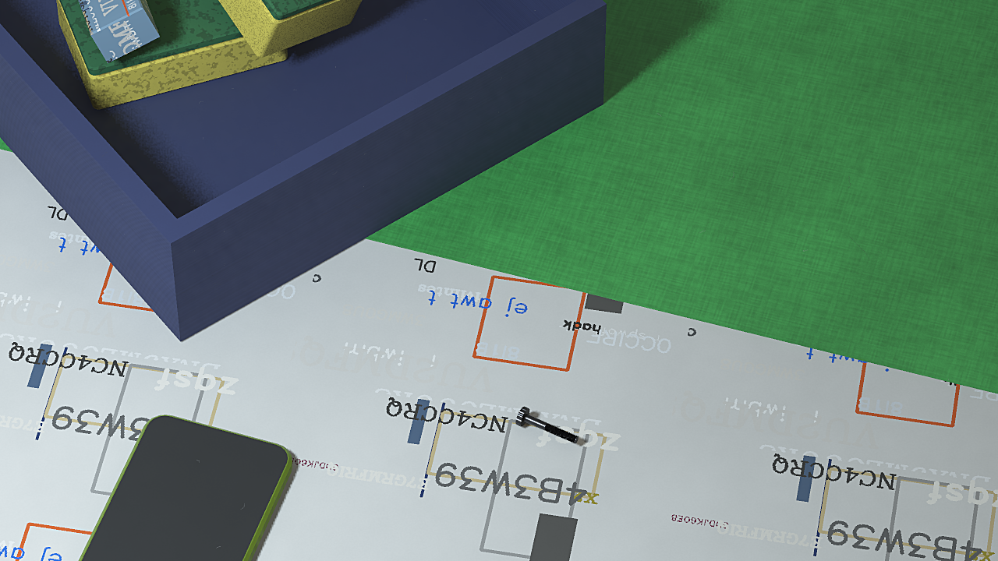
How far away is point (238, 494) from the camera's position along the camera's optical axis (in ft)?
6.053

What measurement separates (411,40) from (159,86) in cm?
13.4

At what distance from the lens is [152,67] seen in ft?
6.534

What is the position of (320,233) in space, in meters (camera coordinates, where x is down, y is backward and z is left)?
(-0.023, -1.926, 0.088)

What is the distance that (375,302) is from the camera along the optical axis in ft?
6.329

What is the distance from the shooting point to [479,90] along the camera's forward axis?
1.932m

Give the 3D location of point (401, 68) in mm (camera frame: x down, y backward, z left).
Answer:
(-109, -2022, 50)

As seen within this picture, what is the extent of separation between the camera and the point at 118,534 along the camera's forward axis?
1.830m

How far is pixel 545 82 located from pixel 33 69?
0.254 m

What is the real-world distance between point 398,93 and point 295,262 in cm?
12.9

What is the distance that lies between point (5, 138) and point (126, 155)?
0.063 metres

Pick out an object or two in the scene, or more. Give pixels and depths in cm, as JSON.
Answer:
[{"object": "bolt", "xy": [543, 425], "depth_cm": 187.3}]

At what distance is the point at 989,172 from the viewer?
1981mm

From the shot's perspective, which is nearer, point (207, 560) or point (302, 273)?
point (207, 560)

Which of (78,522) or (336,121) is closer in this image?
(78,522)

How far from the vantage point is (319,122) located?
1998mm

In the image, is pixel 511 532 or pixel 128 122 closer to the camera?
pixel 511 532

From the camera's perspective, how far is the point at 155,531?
1832 mm
